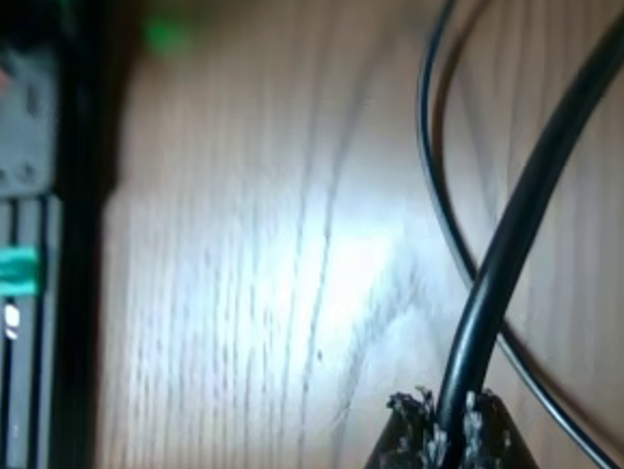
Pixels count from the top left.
- In terms of depth, which comes first from the camera: the spot at (540, 85) or the spot at (208, 102)? Return JSON.
- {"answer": "spot at (540, 85)"}
- Is the spot at (389, 65) nearer to the camera than the spot at (439, 446), or the other way round? Return JSON.
- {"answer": "spot at (439, 446)"}
- Could you estimate how far the spot at (277, 228) is from the camera in millimeters? Roughly is fine. Return JSON.
- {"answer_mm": 309}
- Is the spot at (85, 27) in excess of 240 millimeters from the lens? Return JSON.
- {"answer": true}
